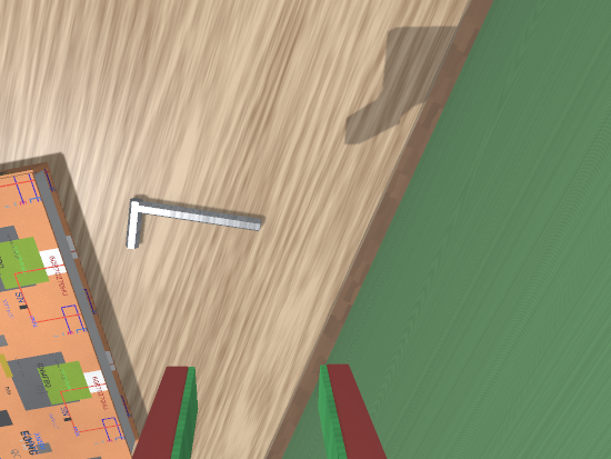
Is the hex key right of the gripper or left of it? Tell me briefly.
Answer:
Left, no doubt.
The gripper needs to line up with the point at x=273, y=377; what side-to-side move does that take? Tell me briefly.
Answer:
0.008 m to the right.
In the gripper frame, what's the up/down move from the current aim to the point at x=223, y=389? Tell me briefly.
Answer:
0.092 m down relative to the gripper axis.
